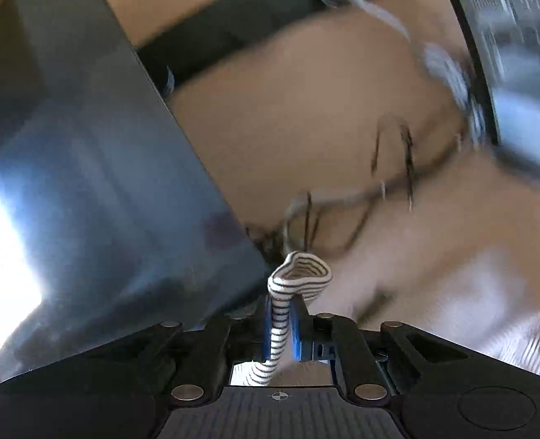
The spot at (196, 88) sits 37.4 cm from the camera.
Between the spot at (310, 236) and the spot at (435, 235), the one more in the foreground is the spot at (435, 235).
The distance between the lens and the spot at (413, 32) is 34.6 cm.
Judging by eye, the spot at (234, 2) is 31.7 cm from the camera.
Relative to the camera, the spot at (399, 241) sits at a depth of 35.2 cm.
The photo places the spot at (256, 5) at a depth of 32.0 cm.
